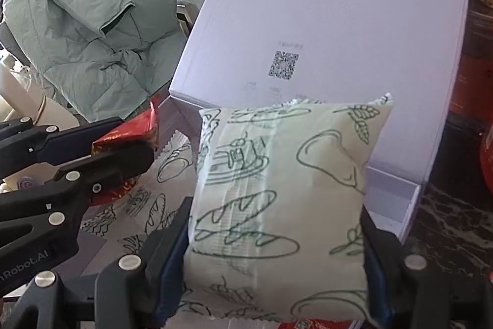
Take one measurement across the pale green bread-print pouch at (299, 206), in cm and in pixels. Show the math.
True size: about 5.2 cm
Endpoints: (193, 195), (361, 213)
Size in the image = sqrt((361 - 193)^2 + (213 - 195)^2) = 169 px
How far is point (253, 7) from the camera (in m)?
0.235
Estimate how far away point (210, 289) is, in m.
0.080
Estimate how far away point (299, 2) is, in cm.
21.2
